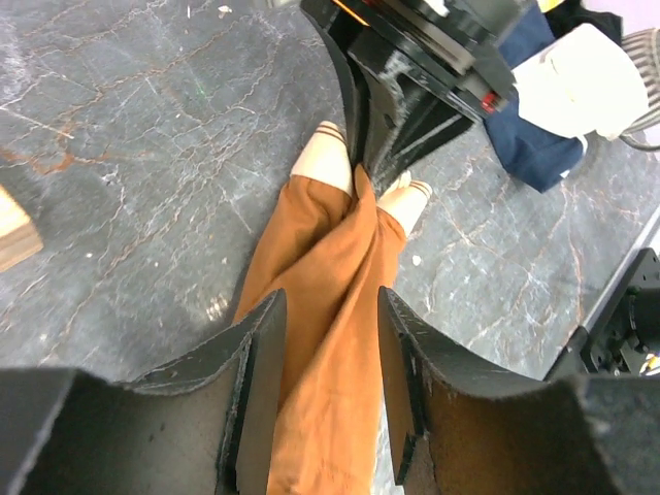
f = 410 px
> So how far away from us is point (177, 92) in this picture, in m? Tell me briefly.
Roughly 0.221 m.
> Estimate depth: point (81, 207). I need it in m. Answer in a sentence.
The camera is 0.187 m from point (81, 207).
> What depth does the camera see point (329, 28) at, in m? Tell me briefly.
About 0.160 m.
